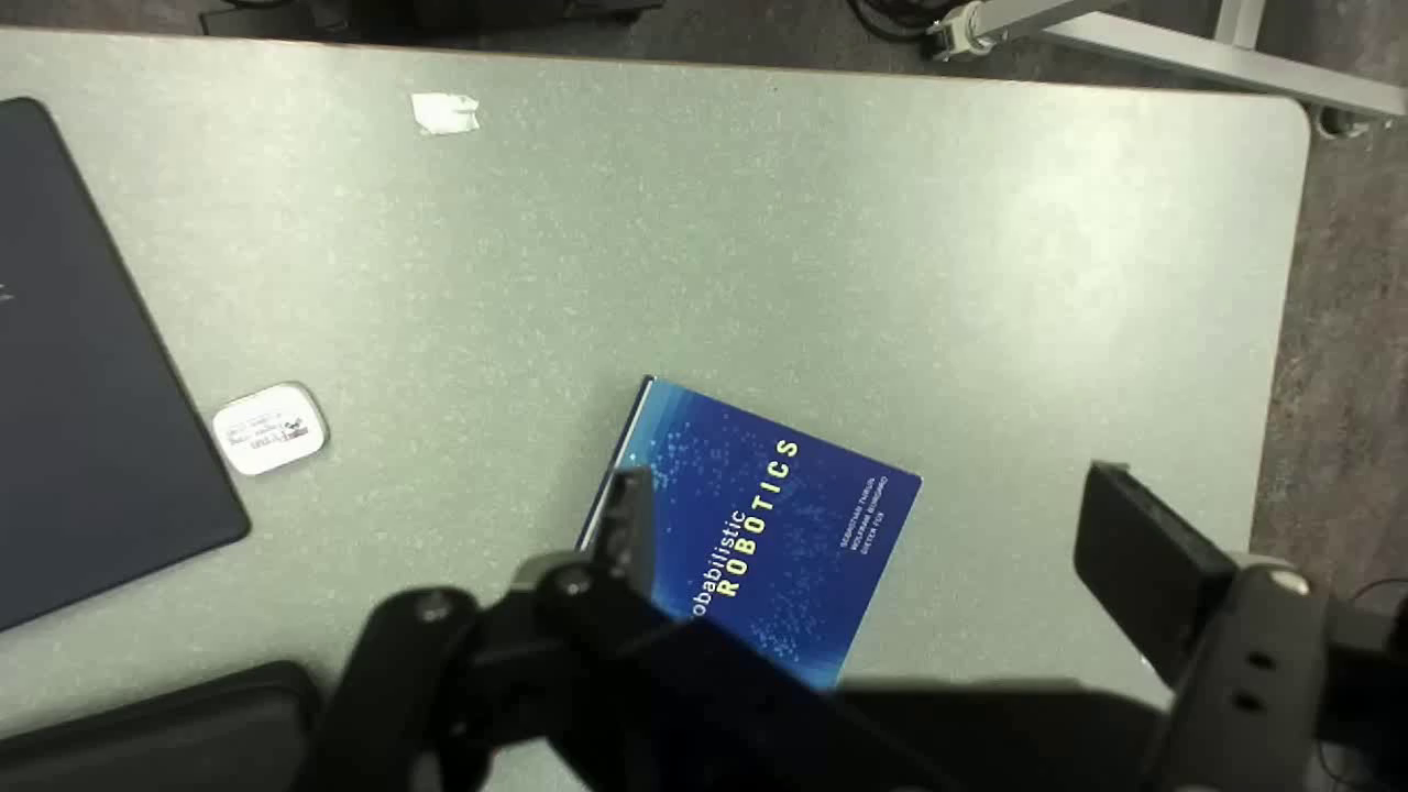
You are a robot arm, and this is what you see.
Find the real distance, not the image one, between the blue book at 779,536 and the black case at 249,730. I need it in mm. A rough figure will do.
Approx. 378 millimeters.
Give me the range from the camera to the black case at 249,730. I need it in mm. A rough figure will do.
Approx. 522 millimeters.
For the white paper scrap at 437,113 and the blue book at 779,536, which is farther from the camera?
The blue book.
